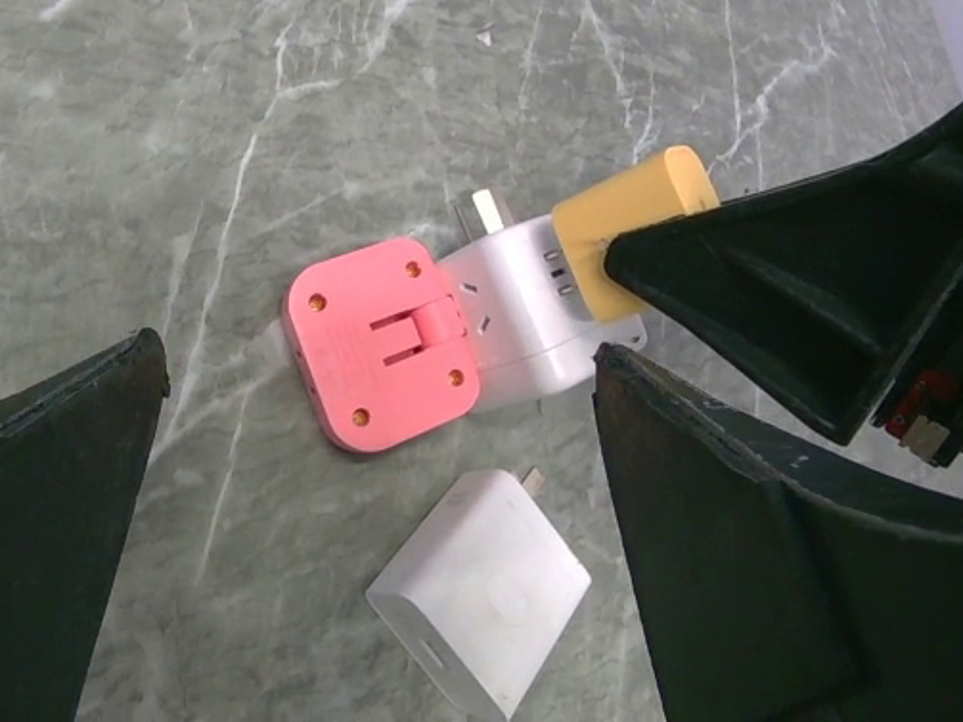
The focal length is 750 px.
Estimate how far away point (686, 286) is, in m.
0.206
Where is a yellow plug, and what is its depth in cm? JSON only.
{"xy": [667, 186], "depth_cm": 21.1}
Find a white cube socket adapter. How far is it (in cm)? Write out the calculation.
Position in the image: (479, 592)
Edge pixels: (425, 670), (546, 522)
Size in the image = √((546 − 425)² + (670 − 522)²) = 191 px
True size ≈ 6.1 cm
Depth = focal length × true size / size in the image = 750 × 6.1 / 191 = 24.0 cm
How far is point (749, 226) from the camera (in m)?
0.191
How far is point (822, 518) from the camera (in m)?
0.068
